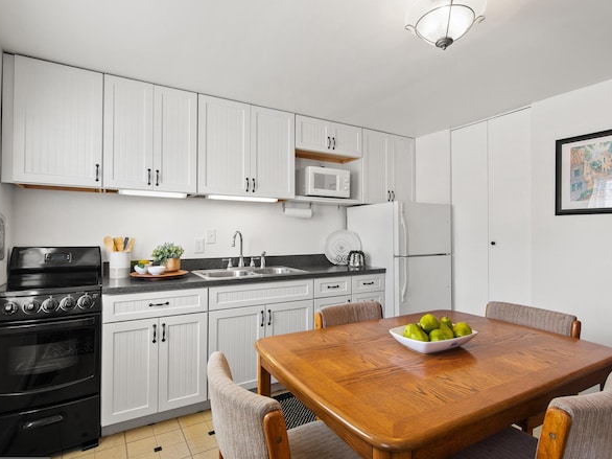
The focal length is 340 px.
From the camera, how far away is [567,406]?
2.62 feet

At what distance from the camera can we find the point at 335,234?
359 centimetres

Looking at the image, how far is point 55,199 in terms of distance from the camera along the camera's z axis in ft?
7.96

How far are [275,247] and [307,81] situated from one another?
1.56 meters

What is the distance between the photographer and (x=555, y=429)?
0.80 meters

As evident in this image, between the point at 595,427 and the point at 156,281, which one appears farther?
the point at 156,281

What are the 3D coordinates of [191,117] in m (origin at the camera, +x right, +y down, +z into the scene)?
(-0.88, -0.85, 2.60)

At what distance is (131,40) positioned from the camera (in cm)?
193

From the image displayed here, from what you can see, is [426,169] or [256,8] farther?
[426,169]

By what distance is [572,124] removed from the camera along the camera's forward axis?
2.61 metres

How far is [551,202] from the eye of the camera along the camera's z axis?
8.96ft

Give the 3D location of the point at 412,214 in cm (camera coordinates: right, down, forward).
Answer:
(100, -14, 320)

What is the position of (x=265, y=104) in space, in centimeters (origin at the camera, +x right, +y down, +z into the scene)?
(-34, -105, 286)

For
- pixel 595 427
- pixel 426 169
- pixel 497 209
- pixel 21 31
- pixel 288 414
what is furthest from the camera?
pixel 426 169

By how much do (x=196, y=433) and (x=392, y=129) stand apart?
125 inches

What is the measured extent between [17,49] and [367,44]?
2.08 m

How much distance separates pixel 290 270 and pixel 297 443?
6.25 feet

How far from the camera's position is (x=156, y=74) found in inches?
91.9

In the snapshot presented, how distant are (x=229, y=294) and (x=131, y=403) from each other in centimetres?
89

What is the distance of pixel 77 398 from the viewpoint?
6.39 feet

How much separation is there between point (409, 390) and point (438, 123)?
9.94ft

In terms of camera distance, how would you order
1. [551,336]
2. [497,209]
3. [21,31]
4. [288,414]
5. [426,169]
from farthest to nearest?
[426,169]
[497,209]
[288,414]
[21,31]
[551,336]
